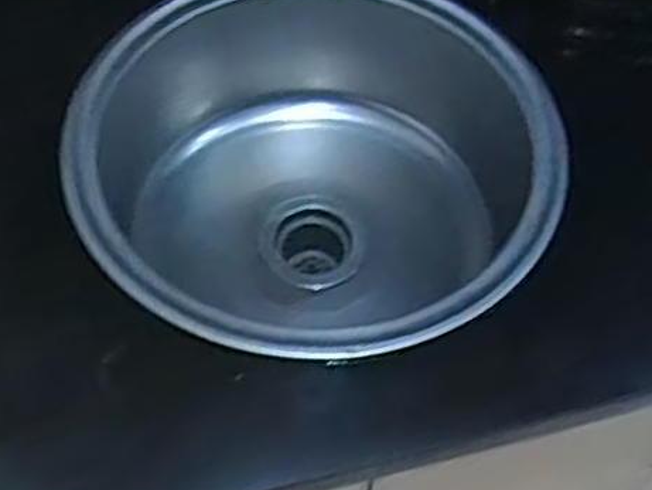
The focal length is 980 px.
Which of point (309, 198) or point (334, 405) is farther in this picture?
point (309, 198)

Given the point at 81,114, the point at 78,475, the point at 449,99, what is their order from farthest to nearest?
the point at 449,99
the point at 81,114
the point at 78,475

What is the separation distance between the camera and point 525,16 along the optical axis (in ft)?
3.626

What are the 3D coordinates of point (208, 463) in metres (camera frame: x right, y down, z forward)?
(-0.085, 0.158, 0.714)

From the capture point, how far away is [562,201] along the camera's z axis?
80.3 cm

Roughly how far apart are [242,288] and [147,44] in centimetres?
25.2

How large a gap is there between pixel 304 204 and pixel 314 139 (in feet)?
0.222

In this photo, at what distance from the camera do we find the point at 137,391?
0.712 m

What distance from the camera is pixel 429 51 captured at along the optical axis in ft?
3.110

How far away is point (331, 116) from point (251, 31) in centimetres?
12.1

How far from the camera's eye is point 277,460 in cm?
71.9

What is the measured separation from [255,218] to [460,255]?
0.709 feet

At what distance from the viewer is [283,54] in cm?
98.2

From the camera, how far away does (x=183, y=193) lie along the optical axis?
0.956m

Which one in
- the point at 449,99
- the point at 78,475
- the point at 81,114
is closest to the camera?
the point at 78,475

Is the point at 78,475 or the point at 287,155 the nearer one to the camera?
the point at 78,475

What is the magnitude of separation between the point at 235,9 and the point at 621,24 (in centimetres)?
39.1

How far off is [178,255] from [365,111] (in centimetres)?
24.4

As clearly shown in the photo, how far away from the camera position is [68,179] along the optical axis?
79.9 centimetres

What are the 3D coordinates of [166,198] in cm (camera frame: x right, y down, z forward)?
(-15.5, -4.5, 94.8)

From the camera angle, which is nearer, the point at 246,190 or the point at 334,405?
the point at 334,405

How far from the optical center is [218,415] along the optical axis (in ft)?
2.344

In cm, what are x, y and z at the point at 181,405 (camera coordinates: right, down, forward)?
(-10.4, 11.6, 71.3)
